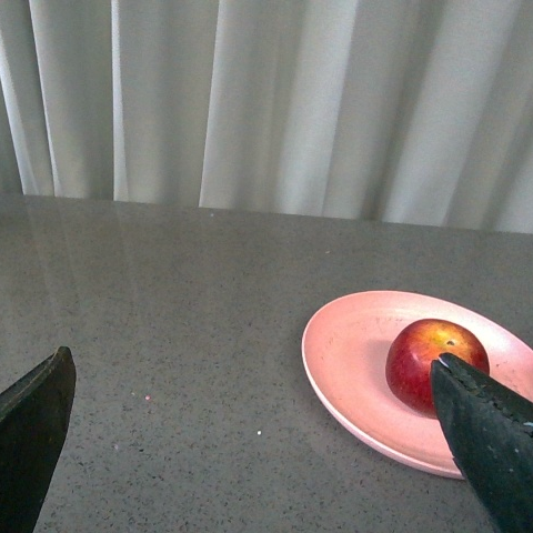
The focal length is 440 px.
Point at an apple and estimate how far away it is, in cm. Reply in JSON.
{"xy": [420, 361], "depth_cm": 36.1}
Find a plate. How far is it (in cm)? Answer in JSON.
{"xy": [349, 354], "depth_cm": 44.8}
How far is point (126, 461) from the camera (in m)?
0.348
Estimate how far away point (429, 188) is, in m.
0.687
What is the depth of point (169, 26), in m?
0.608
